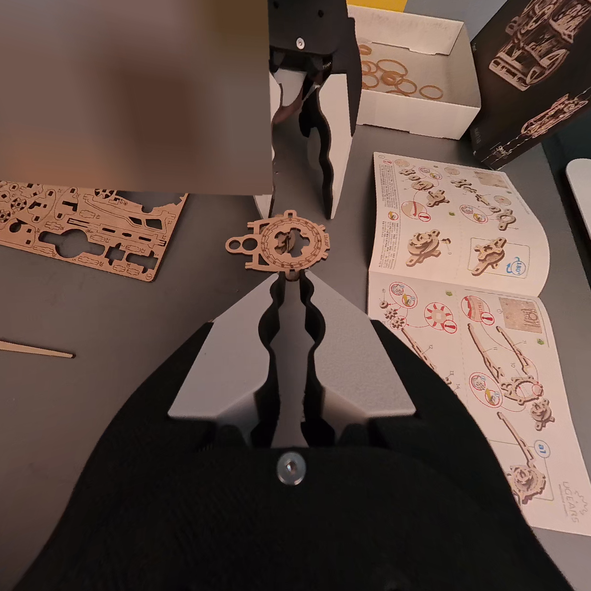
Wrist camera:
[request] Identify the one closer to the camera: the dark box seen at (527, 95) or the spot at (39, 293).
[reply] The spot at (39, 293).
[request] Identify the one closer to the camera: the spot at (221, 257) or the spot at (424, 145).
[reply] The spot at (221, 257).
[request] Identify the one closer to the camera: the open instruction booklet seen at (460, 287) or the spot at (380, 34).
[reply] The open instruction booklet seen at (460, 287).
[request] Identify the one closer to the camera: the spot at (575, 378) or the spot at (61, 502).
[reply] The spot at (61, 502).
[request] From where this photo was taken, how far away is the wooden sheet seen at (79, 233)? Roughly is fine.
[reply] 8 inches.
[request] Does the spot at (393, 278) sit beyond the 3.6 inches mark from the camera?
[reply] Yes.
[request] Estimate the distance that separates the wooden sheet seen at (79, 233) and the dark box seen at (527, 95). Roughly is fine.
[reply] 16 inches.
[request] What is the Euclidean distance between the open instruction booklet seen at (460, 287) and the spot at (221, 257)? Roughly is fine.
[reply] 8 inches.
